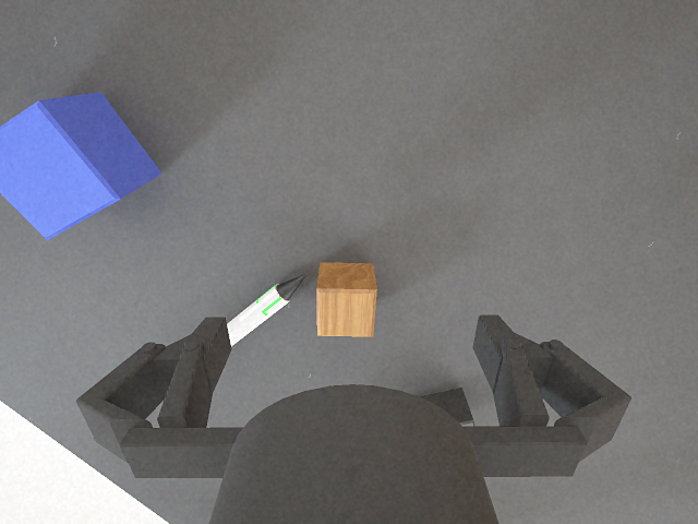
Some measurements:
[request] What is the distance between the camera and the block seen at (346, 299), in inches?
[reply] Roughly 6.6 inches.
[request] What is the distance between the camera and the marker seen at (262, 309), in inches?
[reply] Roughly 7.4 inches.
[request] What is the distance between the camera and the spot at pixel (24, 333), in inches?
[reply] Roughly 8.2 inches.
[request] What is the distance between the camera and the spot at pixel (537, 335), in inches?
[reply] Roughly 8.4 inches.
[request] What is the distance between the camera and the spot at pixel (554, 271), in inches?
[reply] Roughly 7.6 inches.
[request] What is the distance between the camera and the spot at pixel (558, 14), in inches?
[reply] Roughly 5.5 inches.
